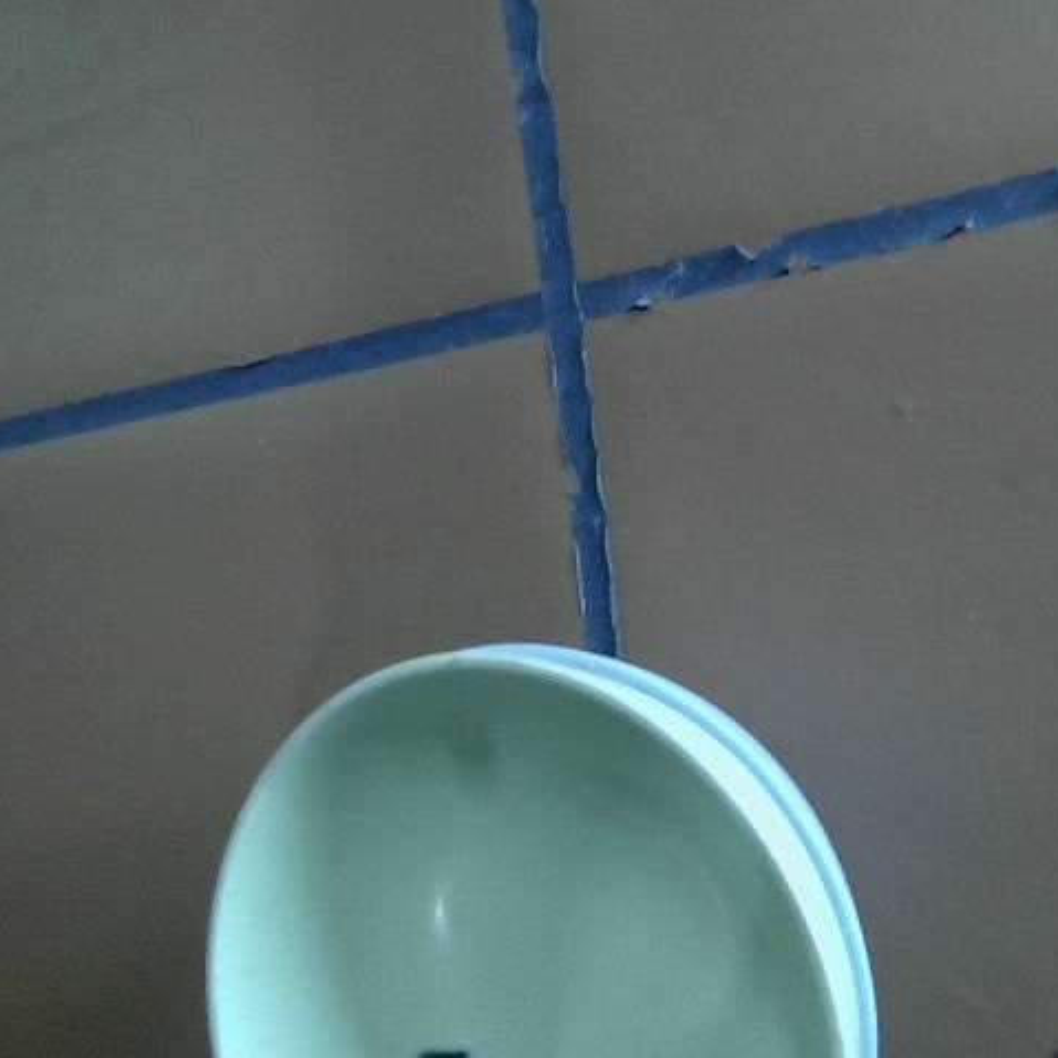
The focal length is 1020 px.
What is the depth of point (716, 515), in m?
0.250
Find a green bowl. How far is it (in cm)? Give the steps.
Position in the image: (515, 849)
Edges: (228, 852), (829, 852)
Size in pixels = 829 - 228 = 601 px
Physical size ≈ 13.3 cm
Distance from the camera = focal length · physical size / size in pixels = 1020 · 13.3 / 601 = 22.6 cm
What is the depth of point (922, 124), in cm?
23.6
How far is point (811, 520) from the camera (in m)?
0.243
